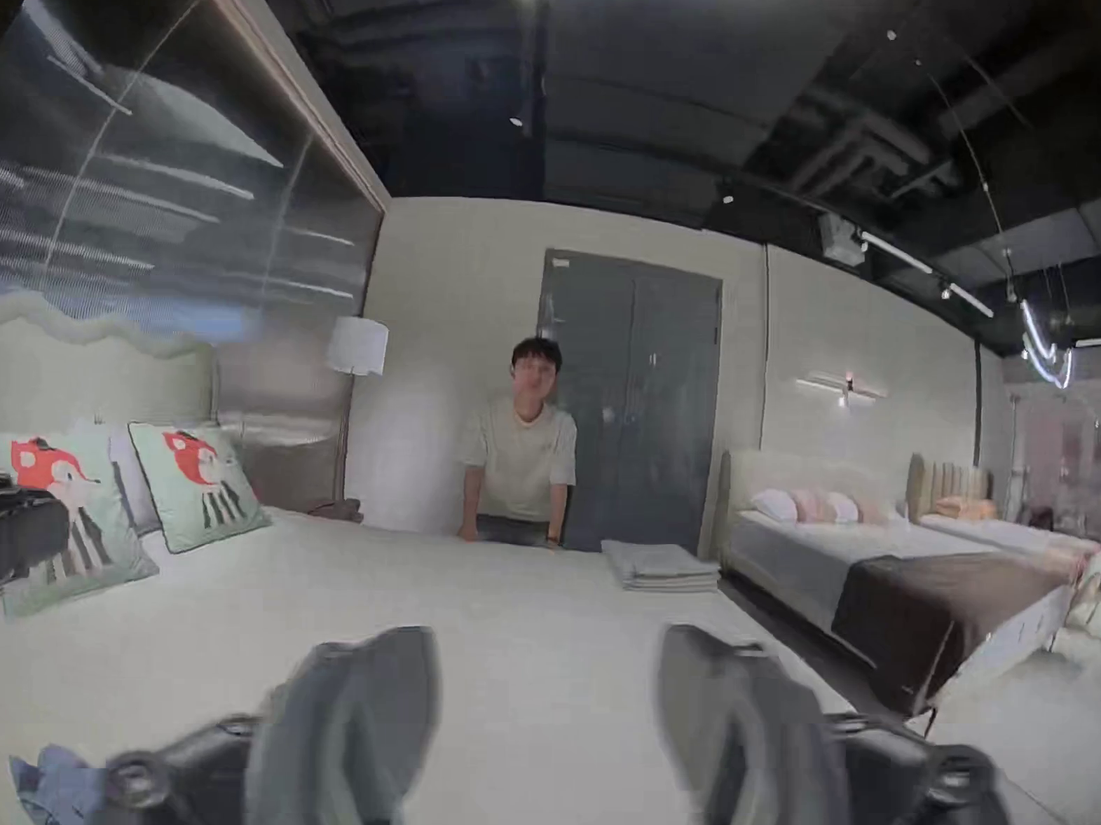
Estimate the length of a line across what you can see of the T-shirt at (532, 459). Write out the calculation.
True size ≈ 43.0 cm
Edges: (461, 449), (574, 466)
Size in the image = √((574 − 461)² + (466 − 449)²) = 114 px
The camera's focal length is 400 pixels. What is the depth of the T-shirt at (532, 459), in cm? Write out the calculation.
Depth = focal length × true size / size in the image = 400 × 43.0 / 114 = 150.9 cm
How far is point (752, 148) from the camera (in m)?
1.73
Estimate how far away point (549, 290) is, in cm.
279.9
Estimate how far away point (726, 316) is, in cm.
289.2
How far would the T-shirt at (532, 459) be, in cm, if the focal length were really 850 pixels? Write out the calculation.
Depth = focal length × true size / size in the image = 850 × 43.0 / 114 = 320.6 cm
